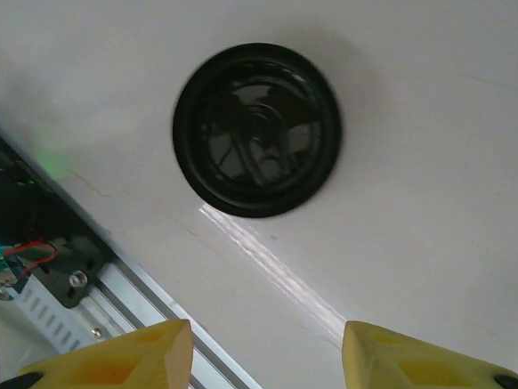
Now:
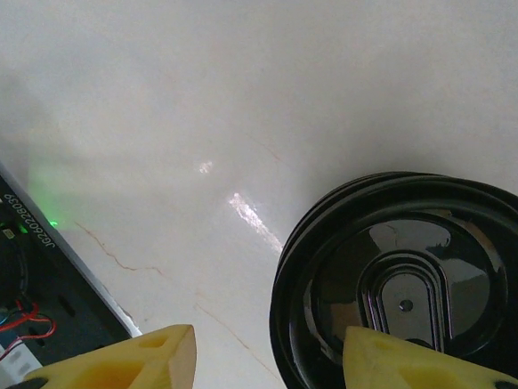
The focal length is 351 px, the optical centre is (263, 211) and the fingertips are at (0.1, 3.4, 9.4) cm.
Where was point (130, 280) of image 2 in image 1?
[108, 204]
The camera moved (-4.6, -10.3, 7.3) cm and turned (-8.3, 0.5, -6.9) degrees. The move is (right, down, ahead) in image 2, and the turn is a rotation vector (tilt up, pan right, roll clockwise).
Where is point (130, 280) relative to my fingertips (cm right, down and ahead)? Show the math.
Same point in image 1: (108, 204)
Lens distortion: small
With the camera's turn undone = (108, 204) rotated by (8.3, -0.5, 6.9) degrees = (107, 133)
Disparity in y = 133 − 280 = -147 px
Pixels from centre = 133 − 211 = -78 px
Depth = (focal length × move down − pixels from centre × move ahead) / disparity = (351 × (-10.3) − (-78) × 7.3) / (-147) = (-3615.3 − (-569.4)) / (-147) = -3045.9 / (-147) = 20.7 cm
Right of the camera = (x − centre x) × depth / focal length = (130 − 263) × 20.7 / 351 = -7.8 cm
Down from the camera = (y − centre y) × depth / focal length = (280 − 211) × 20.7 / 351 = 4.1 cm
Offset = (right, down, depth) − fingertips = (-7.8, 4.1, 20.7) − (0.1, 3.4, 9.4) = (-7.9, 0.7, 11.3) cm
Between the fingers? no
